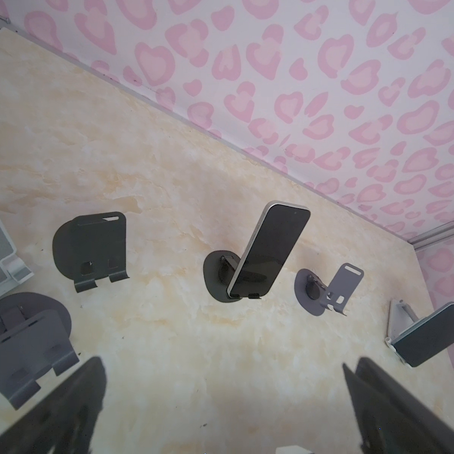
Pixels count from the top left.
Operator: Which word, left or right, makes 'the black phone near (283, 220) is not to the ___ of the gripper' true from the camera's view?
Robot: Left.
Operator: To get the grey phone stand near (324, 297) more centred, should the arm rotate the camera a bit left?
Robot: No.
